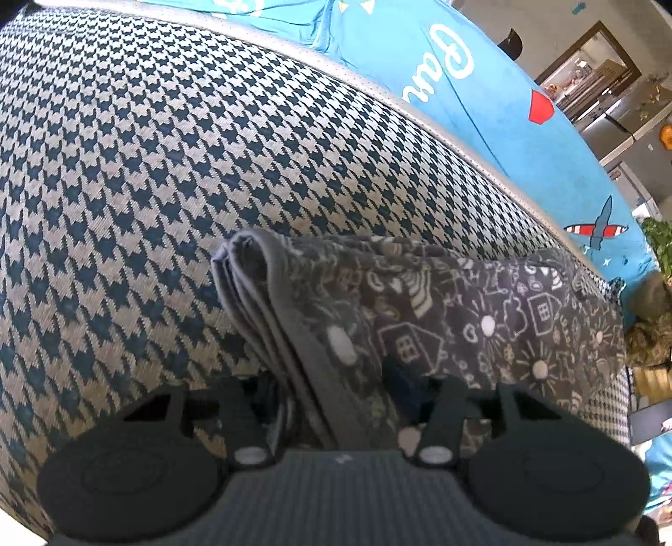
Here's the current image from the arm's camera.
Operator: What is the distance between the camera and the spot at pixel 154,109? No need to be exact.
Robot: approximately 19 centimeters
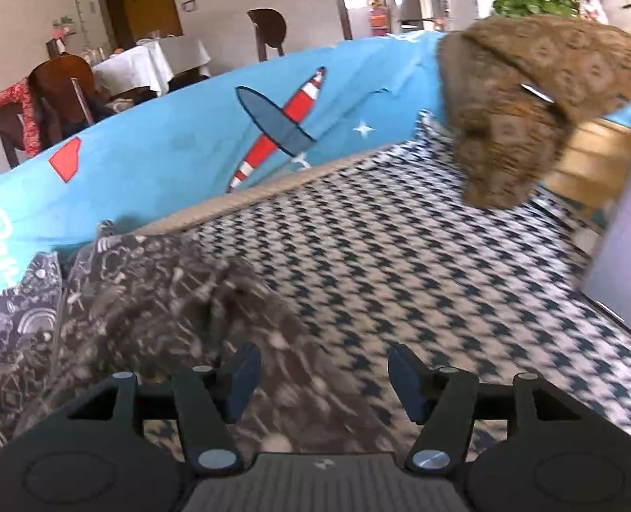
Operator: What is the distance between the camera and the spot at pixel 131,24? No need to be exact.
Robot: approximately 302 centimeters
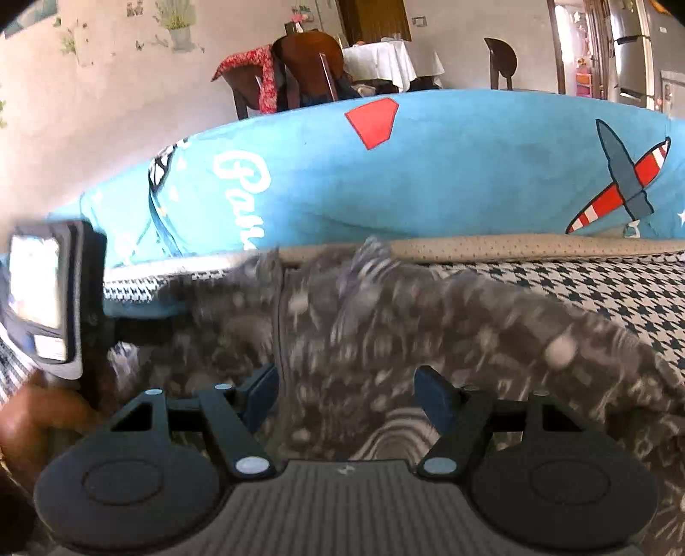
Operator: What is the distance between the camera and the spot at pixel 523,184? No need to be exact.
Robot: approximately 28 centimeters
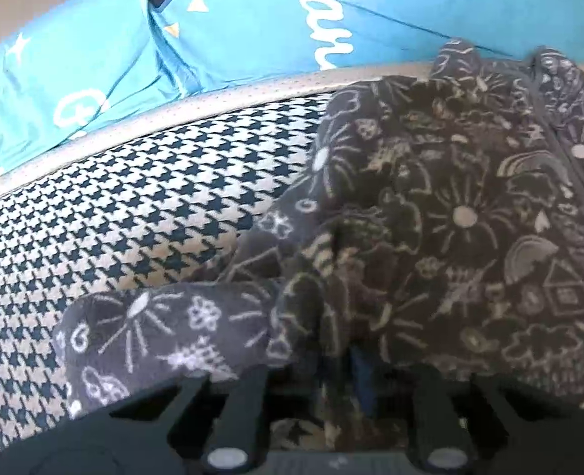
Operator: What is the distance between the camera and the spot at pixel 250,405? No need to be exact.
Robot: approximately 8 centimeters
